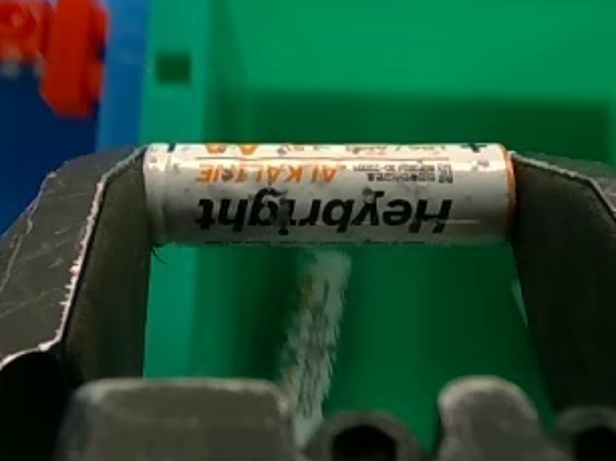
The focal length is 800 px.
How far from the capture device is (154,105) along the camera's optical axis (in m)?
0.12

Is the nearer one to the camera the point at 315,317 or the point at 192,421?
the point at 192,421

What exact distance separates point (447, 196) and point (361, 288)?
10.0cm

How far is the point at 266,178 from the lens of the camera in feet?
0.32

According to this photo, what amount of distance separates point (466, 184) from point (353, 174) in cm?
1.4

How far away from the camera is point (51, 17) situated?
0.20 metres

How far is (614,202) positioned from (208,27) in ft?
0.23

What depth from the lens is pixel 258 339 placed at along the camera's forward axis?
7.35 inches

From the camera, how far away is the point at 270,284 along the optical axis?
0.19m

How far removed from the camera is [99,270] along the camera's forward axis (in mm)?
69

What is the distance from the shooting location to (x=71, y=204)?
0.08 m

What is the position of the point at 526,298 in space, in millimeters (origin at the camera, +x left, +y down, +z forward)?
(-27, 8, 102)

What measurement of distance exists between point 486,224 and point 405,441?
0.05 m

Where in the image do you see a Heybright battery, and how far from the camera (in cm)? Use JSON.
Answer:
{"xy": [331, 194], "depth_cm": 9.8}

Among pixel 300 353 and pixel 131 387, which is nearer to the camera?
pixel 131 387

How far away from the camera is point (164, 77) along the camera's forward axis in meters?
0.12

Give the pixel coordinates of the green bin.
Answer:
(484, 21)

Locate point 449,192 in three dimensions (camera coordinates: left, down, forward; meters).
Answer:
(-0.018, -0.005, 0.100)
